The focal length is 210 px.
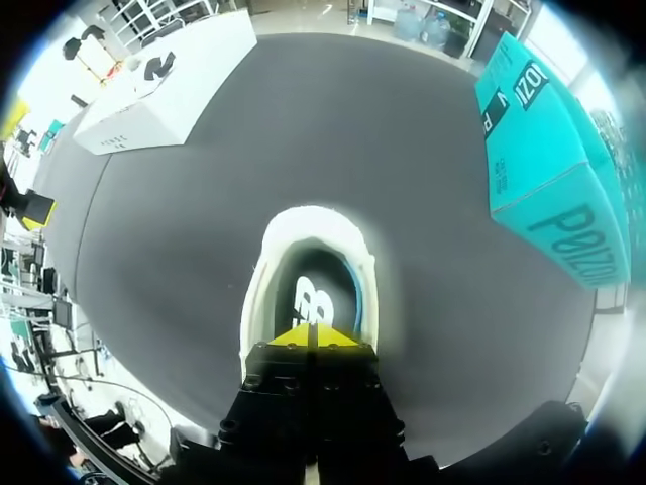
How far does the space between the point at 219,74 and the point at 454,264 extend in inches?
16.90

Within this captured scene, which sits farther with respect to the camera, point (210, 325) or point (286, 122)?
point (286, 122)

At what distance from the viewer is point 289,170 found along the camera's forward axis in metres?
0.218

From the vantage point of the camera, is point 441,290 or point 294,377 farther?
point 441,290

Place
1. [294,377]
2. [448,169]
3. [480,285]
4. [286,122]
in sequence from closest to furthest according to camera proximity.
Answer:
[294,377] → [480,285] → [448,169] → [286,122]

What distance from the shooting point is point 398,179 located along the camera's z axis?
20.8 cm

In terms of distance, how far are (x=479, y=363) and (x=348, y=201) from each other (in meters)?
0.245

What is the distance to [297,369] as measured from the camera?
0.220ft

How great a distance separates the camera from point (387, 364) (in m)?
0.177

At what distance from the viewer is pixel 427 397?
16.5cm

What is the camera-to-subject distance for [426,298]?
0.608ft

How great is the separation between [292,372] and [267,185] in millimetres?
191

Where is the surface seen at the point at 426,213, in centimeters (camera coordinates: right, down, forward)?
(11.4, -3.2, 19.9)

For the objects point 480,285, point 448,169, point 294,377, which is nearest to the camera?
point 294,377

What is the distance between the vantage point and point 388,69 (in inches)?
9.54

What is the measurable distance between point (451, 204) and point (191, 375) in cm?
36.0

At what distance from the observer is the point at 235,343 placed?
191mm

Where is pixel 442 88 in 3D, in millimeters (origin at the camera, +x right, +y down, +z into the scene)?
(206, -255, 231)

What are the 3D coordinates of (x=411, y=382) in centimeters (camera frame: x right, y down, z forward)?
(9.8, 14.2, 17.0)

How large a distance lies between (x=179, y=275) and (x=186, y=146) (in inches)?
7.12

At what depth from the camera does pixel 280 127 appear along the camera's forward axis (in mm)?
230

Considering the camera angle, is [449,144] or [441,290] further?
[449,144]

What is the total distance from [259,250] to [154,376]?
245mm
